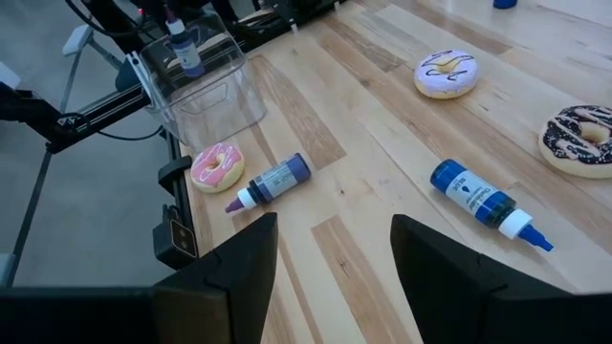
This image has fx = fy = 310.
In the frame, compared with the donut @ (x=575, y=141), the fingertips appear lower.
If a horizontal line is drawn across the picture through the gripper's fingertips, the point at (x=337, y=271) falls below it.
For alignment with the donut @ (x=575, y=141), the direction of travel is right.
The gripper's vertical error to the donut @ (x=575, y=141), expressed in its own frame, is 21 mm down.
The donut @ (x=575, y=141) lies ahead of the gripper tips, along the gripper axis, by 199 mm.
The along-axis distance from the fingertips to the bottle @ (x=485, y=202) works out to 168 mm.
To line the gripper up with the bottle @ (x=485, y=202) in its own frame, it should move 159 mm to the right and 72 mm down.
